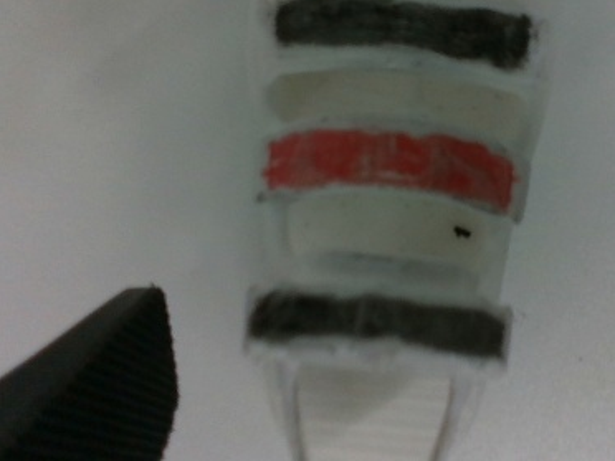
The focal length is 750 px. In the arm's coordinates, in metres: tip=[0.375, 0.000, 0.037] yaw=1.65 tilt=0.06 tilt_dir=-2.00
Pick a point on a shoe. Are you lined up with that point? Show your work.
Shoe: at (395, 164)
Where the gripper would land: (437, 361)
Gap right in the image ≈ -0.008 m
Gap up in the image ≈ 0.031 m
Image right, in the arm's axes = (cos(yaw), sin(yaw)) = (cos(1.65), sin(1.65)) = (-0.079, 0.997)
Image up, in the arm's axes = (-sin(yaw), cos(yaw)) = (-0.997, -0.079)
Move = gap right × image right + gap up × image up = -0.008 × (-0.079, 0.997) + 0.031 × (-0.997, -0.079) = (-0.030, -0.010) m
New position = tip + move = (0.375, 0.000) + (-0.030, -0.010) = (0.345, -0.010) m
Distance to move = √((-0.030)² + (-0.010)²) = 0.032 m
Lined up (within 0.02 m)? 0.032 ≥ 0.02, so no
